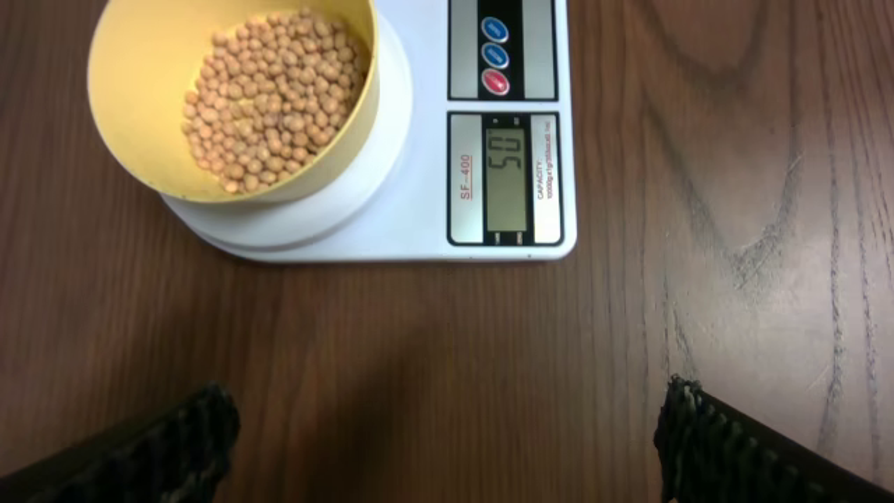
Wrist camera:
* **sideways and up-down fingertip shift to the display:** right 2.7 centimeters / up 1.9 centimeters
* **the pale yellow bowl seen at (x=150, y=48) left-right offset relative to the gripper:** left 13.1 centimeters
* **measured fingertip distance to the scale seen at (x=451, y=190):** 13.7 centimeters
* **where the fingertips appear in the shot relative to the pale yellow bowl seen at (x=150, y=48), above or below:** below
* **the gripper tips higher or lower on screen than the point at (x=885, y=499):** higher
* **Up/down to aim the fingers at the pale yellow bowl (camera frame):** up
